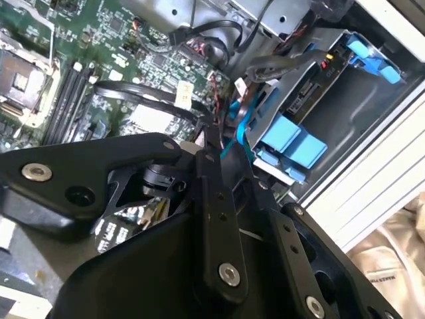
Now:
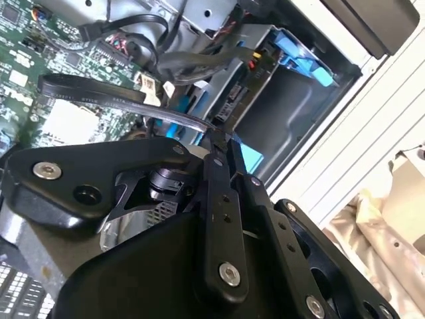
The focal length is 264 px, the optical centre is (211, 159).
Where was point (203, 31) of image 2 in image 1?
[277, 35]
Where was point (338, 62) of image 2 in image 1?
[407, 61]
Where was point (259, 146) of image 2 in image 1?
[323, 137]
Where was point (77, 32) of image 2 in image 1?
[164, 37]
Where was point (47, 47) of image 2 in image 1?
[140, 50]
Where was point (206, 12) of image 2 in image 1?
[282, 18]
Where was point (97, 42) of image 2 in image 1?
[180, 45]
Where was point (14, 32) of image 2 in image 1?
[117, 39]
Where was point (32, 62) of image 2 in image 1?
[127, 63]
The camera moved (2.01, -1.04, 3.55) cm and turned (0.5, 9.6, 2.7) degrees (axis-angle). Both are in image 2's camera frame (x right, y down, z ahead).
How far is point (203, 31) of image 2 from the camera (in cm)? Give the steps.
Same point in image 1: (277, 35)
Lens distortion: small
Without the rotation = (277, 35) rotated by (-0.5, -9.6, -2.7) degrees = (226, 39)
Shift in x = 226 − 203 = 23 px
Pixels from centre = 226 − 211 = 15 px
Depth = (focal length × move right − pixels from centre × move ahead) ÷ shift = (264 × 2.01 − 15 × 3.55) ÷ 23 = (530.64 − 53.25) ÷ 23 = 477.39 ÷ 23 = 20.8 cm
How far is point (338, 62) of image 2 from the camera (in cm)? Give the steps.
Same point in image 1: (407, 61)
Lens distortion: small
Without the rotation = (407, 61) rotated by (-0.5, -9.6, -2.7) degrees = (341, 66)
Shift in y = 66 − 62 = 4 px, too small to triangulate
Depth by eye ≈ 16.9 cm
